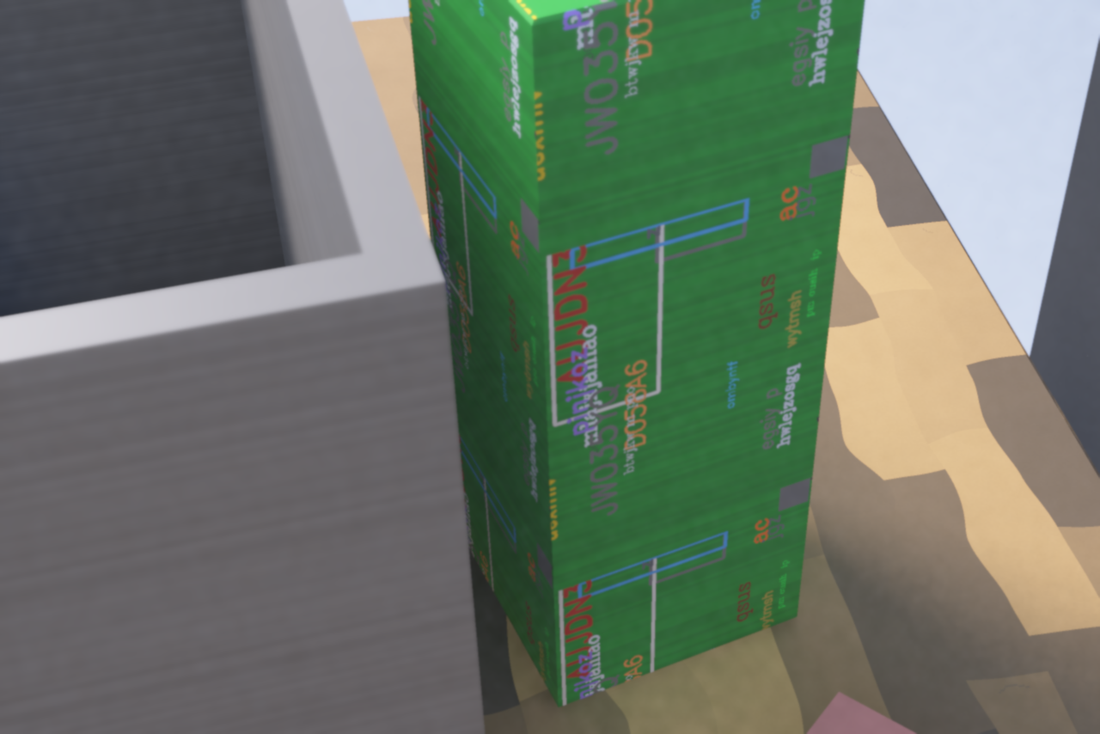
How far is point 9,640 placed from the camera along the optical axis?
0.23 m

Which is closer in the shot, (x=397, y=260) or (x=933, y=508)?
(x=397, y=260)

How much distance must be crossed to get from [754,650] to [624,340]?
0.13m

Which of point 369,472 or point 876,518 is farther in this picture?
point 876,518

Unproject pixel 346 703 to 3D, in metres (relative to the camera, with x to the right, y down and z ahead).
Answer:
(-0.033, 0.054, 0.255)

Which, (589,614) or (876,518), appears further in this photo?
(876,518)

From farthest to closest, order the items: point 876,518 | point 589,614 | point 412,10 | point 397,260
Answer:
point 876,518 > point 589,614 > point 412,10 > point 397,260

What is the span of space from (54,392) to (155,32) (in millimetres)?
308

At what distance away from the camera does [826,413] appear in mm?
512

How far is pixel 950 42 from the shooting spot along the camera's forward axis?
7.339 ft

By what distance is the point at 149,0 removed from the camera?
0.48m

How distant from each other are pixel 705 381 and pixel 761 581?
0.08 metres

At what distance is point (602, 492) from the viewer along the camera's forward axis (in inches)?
14.97

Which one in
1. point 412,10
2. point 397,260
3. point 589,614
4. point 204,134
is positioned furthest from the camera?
point 204,134

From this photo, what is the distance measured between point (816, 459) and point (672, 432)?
131 mm

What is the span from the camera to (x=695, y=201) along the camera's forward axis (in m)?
0.34

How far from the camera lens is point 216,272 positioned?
54.6cm

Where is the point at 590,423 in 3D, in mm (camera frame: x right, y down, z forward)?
(9, 13, 364)

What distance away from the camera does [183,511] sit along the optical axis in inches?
8.67

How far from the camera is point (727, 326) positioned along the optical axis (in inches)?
14.32

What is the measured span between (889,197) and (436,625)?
399 mm

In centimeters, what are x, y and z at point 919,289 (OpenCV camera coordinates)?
(13.0, -2.7, 56.0)

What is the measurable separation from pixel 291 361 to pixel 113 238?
34.0 centimetres
